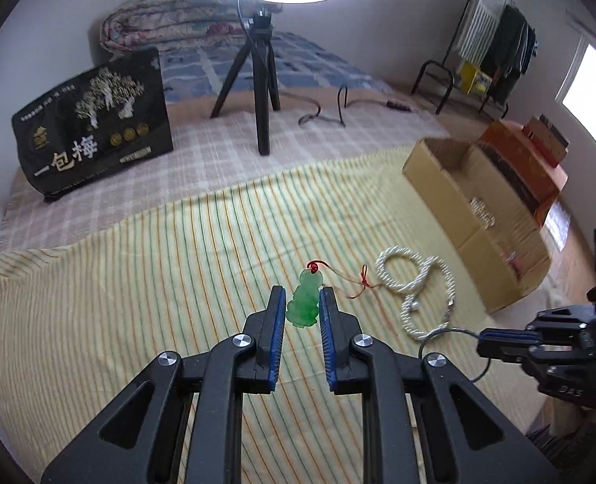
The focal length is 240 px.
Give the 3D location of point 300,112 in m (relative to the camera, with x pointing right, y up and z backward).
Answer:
(0.005, 0.230, -0.390)

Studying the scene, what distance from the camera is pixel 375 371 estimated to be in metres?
0.07

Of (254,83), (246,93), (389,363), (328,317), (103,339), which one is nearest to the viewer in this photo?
(389,363)

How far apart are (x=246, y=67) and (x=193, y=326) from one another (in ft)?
2.23

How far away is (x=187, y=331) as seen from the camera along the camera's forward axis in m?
0.18

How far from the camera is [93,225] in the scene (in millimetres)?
205

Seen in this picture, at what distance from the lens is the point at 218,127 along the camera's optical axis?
332mm

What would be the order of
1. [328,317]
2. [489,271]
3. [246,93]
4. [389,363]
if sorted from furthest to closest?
[246,93] > [489,271] > [328,317] > [389,363]

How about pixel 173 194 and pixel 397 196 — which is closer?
pixel 173 194

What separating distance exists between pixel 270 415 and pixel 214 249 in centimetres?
15.5

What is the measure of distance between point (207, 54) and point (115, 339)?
878mm

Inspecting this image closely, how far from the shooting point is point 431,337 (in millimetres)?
201

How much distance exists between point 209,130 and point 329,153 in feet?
0.61

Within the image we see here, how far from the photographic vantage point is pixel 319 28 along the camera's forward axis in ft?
3.70

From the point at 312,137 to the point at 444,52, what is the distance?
235.8 cm

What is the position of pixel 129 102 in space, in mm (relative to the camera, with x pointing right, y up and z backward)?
(-209, 169, -209)

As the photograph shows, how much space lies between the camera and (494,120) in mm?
2025

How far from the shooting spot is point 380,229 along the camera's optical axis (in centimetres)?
26.8

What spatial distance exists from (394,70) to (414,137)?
70.37 inches

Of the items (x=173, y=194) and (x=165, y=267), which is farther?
(x=173, y=194)

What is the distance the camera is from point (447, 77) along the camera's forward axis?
1353 millimetres

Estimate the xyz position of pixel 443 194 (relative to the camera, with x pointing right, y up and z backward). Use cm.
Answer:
(18.5, 5.9, -26.6)

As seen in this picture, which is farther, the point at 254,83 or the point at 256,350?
the point at 254,83
